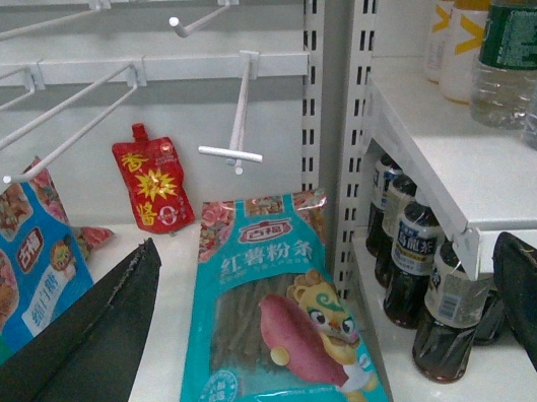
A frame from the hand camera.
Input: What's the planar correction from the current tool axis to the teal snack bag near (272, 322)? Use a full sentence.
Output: To line the gripper up with the teal snack bag near (272, 322) in its own frame, it should move 2.4 centimetres to the left and 29.6 centimetres down.
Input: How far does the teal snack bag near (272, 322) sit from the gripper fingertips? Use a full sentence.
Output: The Euclidean distance from the gripper fingertips to the teal snack bag near (272, 322) is 36.8 centimetres.
